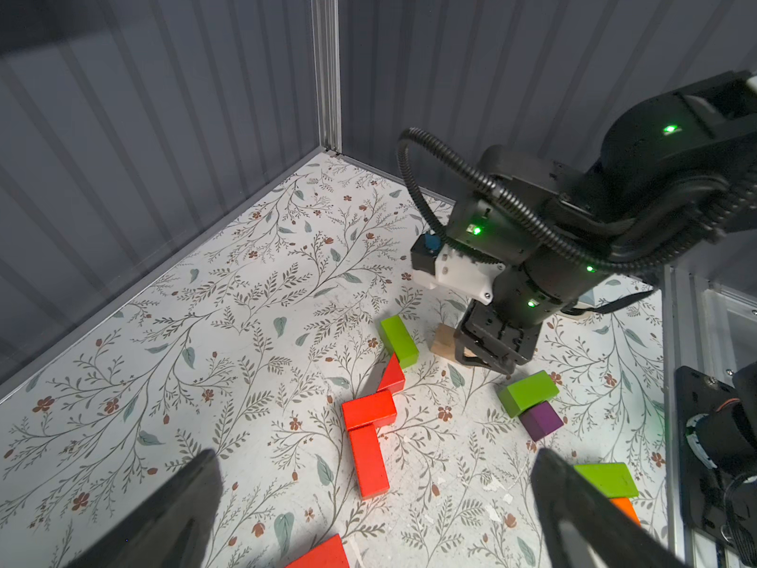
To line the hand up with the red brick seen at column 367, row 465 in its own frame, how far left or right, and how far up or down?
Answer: 7 millimeters to the left, then 216 millimeters down
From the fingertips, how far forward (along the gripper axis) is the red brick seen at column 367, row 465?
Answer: 151 millimeters
